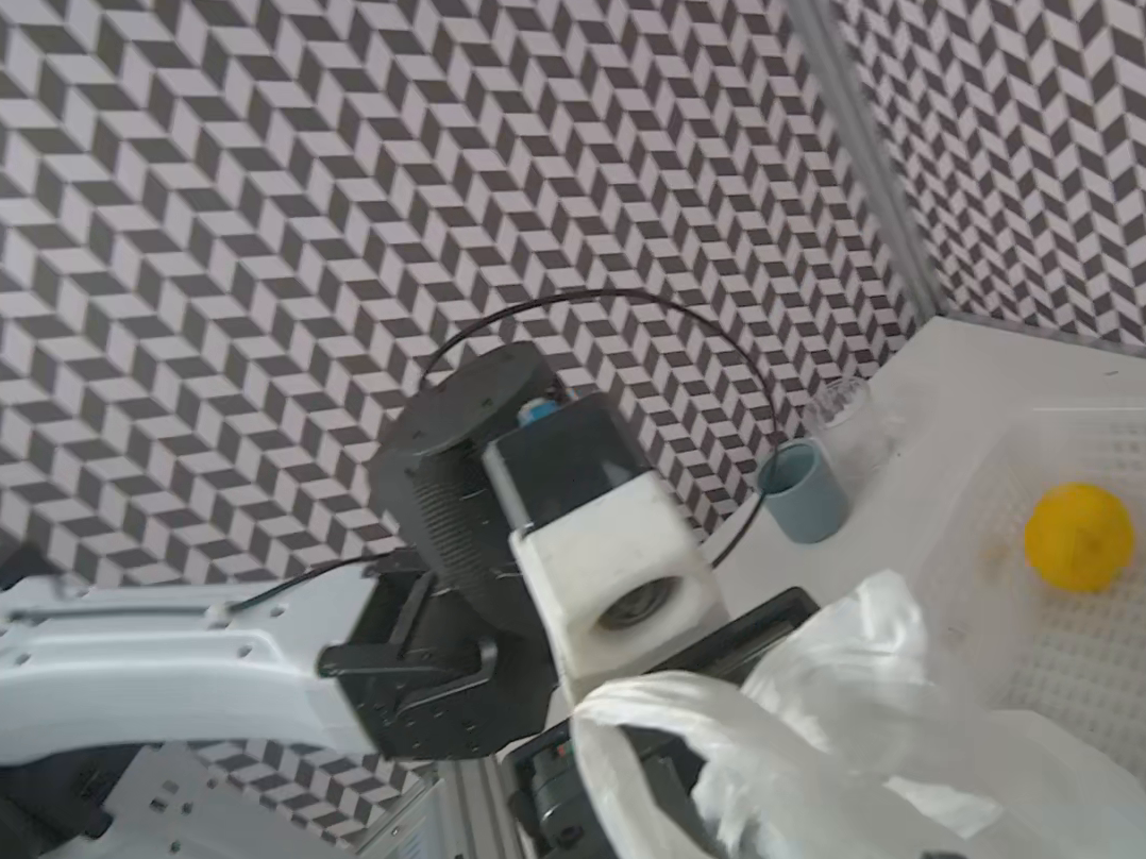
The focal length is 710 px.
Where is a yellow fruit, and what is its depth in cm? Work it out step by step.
Pixel: (1076, 533)
Edge pixels: (1044, 578), (1113, 496)
Span in pixels = √((1113 - 1044)² + (578 - 496)²) = 107 px
True span ≈ 7.1 cm
Distance = focal length × true span / span in pixels = 710 × 7.1 / 107 = 47.1 cm
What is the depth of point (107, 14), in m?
0.498
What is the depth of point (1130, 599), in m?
0.506
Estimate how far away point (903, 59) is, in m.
0.664
